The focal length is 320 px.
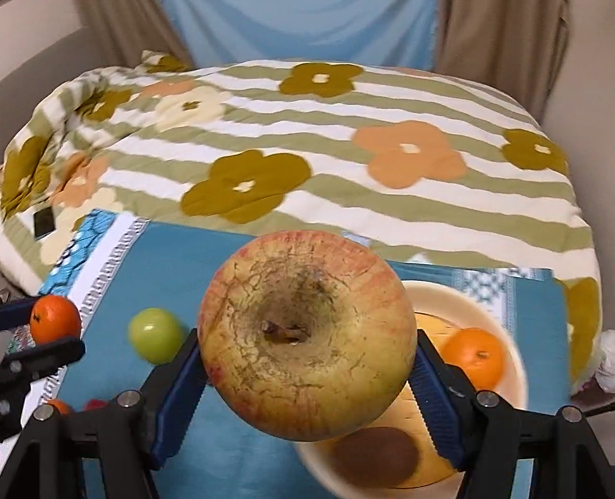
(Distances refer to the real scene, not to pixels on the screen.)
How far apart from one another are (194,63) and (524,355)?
5.747ft

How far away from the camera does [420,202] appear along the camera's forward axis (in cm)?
63.3

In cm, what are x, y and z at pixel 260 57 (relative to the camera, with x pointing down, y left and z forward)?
(-92.7, 22.7, 132.7)

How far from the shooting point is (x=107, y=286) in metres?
0.334

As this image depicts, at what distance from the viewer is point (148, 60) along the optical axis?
4.256 feet

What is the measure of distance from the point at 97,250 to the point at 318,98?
777 mm

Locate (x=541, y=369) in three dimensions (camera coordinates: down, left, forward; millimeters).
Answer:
(116, -228, 232)

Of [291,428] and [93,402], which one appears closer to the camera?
[291,428]

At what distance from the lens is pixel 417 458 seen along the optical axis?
184 mm

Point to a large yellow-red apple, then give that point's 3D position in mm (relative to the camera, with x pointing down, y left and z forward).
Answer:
[305, 336], at (23, 1, 84)

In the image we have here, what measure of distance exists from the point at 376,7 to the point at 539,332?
1363 mm

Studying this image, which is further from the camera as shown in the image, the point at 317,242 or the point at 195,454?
the point at 195,454

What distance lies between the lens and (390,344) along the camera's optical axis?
0.265 feet

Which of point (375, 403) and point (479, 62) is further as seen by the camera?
point (479, 62)

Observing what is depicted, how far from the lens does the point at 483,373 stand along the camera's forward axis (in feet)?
0.662

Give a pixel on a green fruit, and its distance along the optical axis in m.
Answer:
(154, 336), 0.245 m

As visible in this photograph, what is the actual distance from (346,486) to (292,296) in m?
0.185

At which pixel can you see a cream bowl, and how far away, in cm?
(515,366), 21.5 cm

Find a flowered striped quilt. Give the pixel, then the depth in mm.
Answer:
(305, 146), 746 mm

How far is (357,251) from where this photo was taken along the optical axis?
3.65 inches

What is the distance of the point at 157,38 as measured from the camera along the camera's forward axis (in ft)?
4.057
